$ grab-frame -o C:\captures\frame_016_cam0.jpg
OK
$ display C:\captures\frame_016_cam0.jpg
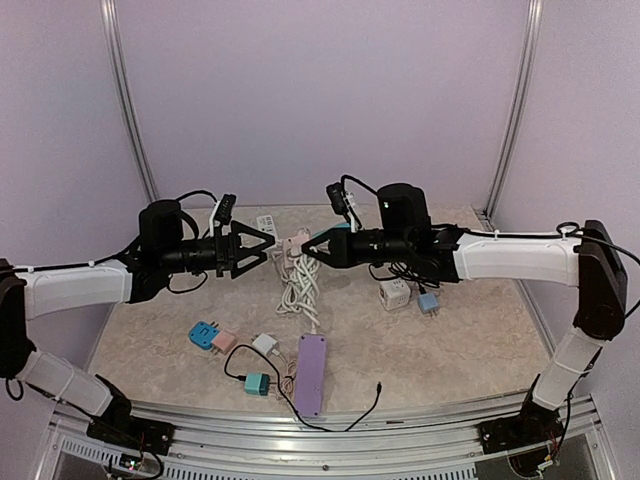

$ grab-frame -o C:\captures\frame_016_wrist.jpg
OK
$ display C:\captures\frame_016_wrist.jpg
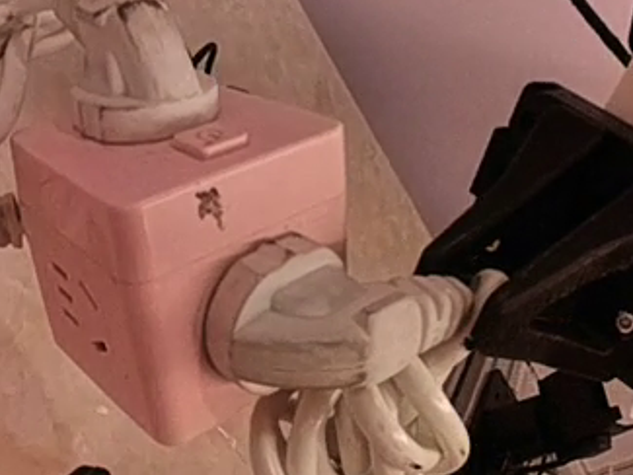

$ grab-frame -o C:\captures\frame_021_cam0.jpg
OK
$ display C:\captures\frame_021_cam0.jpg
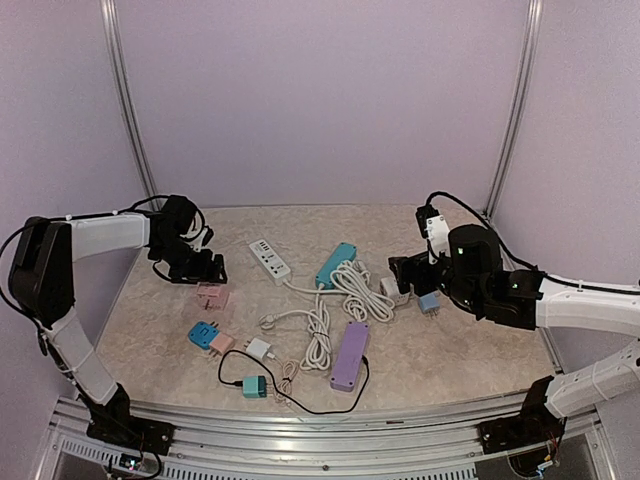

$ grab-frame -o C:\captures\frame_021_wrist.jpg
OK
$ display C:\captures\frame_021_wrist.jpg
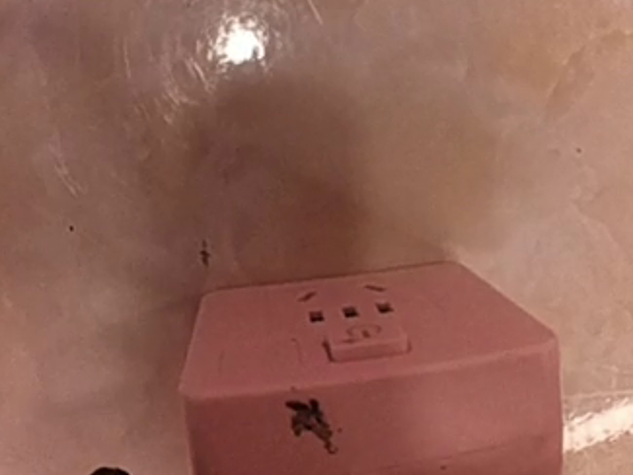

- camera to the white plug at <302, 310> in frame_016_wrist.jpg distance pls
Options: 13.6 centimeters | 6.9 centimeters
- 13.6 centimeters
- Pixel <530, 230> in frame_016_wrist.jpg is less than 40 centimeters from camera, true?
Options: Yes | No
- Yes
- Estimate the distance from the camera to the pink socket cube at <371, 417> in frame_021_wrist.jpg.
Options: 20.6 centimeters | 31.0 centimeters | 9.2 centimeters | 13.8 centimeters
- 9.2 centimeters
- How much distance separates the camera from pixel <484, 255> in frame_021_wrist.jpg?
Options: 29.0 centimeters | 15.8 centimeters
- 15.8 centimeters
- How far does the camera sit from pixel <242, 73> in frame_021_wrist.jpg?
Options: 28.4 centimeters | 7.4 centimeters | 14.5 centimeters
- 14.5 centimeters
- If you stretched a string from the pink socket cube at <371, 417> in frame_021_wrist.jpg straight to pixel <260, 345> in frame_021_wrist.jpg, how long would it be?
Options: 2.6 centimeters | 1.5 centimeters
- 2.6 centimeters
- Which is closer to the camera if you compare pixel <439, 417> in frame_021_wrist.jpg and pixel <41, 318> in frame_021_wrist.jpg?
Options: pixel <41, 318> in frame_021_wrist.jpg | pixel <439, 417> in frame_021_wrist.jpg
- pixel <439, 417> in frame_021_wrist.jpg
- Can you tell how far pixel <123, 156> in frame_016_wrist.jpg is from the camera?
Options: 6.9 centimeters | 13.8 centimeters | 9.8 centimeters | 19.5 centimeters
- 13.8 centimeters
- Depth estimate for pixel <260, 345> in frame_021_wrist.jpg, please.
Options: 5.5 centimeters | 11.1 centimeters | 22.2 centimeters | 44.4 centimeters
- 11.1 centimeters
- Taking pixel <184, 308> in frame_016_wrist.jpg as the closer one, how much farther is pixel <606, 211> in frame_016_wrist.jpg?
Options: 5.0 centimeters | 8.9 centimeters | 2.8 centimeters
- 2.8 centimeters
